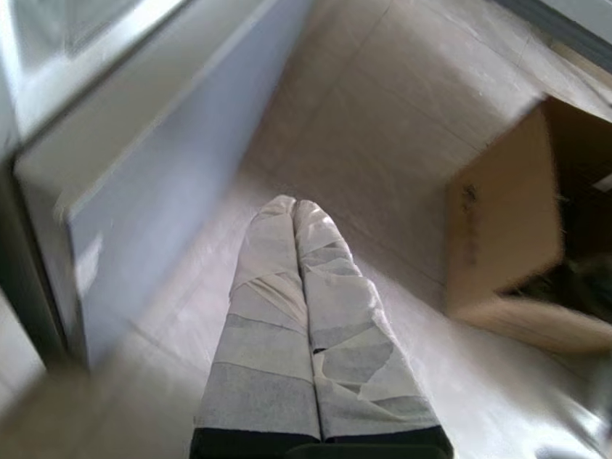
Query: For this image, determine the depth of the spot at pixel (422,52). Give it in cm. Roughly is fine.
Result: about 190 cm
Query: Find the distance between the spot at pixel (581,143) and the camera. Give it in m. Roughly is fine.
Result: about 1.45 m
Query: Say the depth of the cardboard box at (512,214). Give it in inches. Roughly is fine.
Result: about 50 in
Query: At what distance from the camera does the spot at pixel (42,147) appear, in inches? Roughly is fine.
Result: about 14 in
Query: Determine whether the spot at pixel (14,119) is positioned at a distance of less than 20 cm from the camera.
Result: no
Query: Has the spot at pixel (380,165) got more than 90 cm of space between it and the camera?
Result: yes
